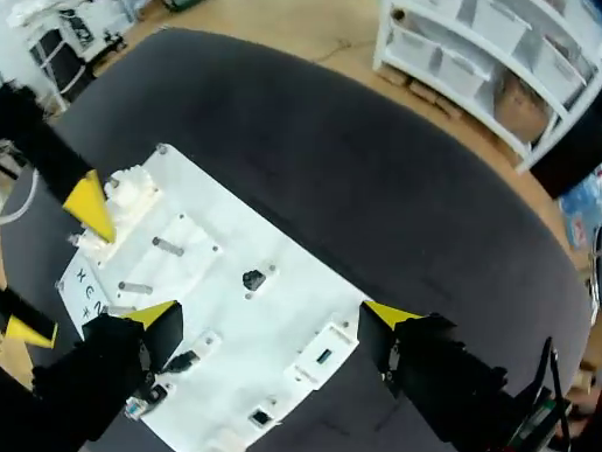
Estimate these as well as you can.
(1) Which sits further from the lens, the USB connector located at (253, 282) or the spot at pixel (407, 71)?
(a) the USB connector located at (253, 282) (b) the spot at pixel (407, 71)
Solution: b
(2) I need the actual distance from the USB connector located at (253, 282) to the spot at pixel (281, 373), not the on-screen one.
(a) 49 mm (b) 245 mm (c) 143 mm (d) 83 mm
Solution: d
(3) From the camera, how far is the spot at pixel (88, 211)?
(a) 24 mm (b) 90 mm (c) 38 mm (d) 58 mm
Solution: b
